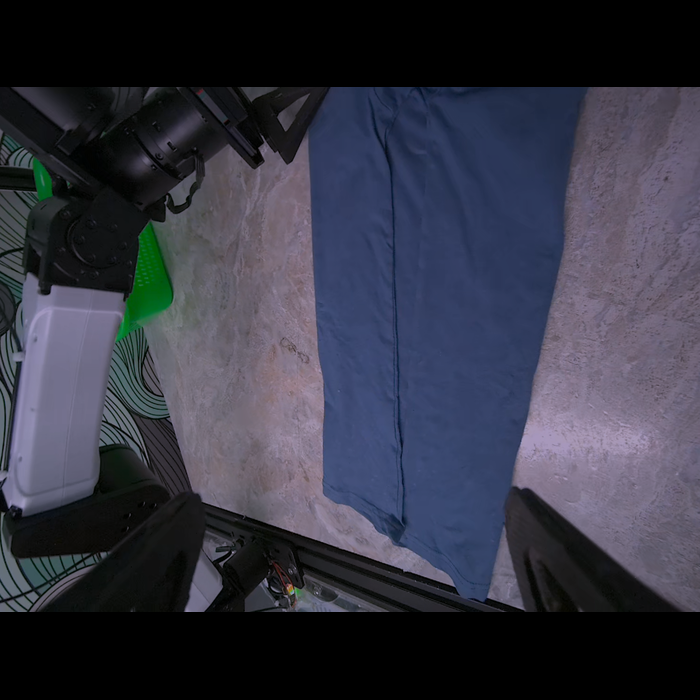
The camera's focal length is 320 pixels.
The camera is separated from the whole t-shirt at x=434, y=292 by 0.280 m.
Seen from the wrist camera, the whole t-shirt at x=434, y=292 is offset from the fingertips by 0.075 m to the right.
